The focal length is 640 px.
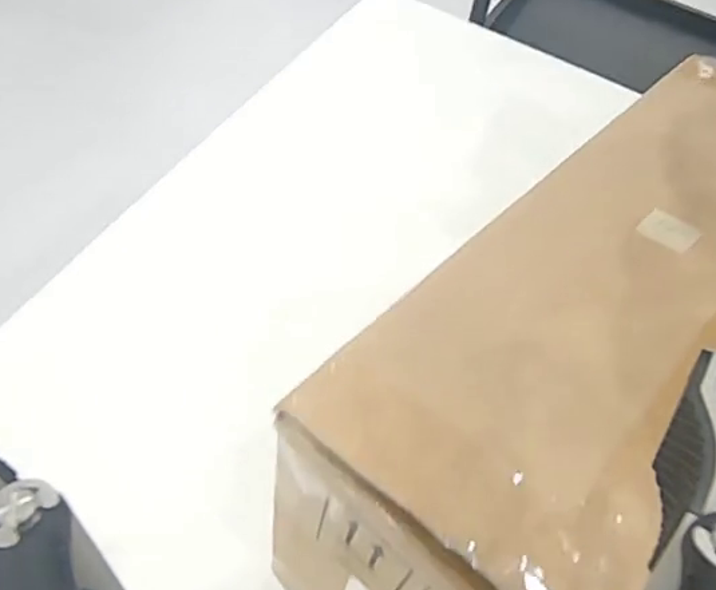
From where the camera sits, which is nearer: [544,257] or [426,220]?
[544,257]

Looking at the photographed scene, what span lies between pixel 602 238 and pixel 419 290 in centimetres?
7.7

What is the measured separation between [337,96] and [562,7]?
764 millimetres

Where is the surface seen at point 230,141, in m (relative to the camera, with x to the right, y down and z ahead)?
(-0.096, -0.116, 0.494)

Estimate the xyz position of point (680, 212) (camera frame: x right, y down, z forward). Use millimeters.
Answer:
(126, -33, 246)

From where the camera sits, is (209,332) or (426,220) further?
(426,220)

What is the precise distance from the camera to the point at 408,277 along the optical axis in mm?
434

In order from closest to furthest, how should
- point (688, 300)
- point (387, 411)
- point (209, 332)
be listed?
point (387, 411)
point (688, 300)
point (209, 332)

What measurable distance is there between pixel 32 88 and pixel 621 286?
1.56 metres

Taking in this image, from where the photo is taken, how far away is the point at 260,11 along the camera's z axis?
69.01 inches

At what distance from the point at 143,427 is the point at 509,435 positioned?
0.23 metres

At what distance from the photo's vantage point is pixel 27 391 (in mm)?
341

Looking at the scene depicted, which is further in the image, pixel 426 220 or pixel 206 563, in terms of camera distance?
pixel 426 220

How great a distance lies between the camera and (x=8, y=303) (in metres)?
1.10

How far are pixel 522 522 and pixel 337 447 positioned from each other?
0.05 meters

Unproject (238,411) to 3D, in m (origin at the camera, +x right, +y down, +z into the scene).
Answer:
(-0.066, 0.065, 0.356)

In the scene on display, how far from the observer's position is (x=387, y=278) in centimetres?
43.1

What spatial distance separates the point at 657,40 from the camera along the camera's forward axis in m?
1.08

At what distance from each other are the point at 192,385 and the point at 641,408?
0.819 ft

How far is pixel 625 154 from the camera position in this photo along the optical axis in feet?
0.88

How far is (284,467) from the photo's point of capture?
0.648 ft

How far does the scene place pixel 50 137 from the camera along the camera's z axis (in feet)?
4.51

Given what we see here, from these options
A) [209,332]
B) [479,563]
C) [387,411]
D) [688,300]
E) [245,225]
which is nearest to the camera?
[479,563]
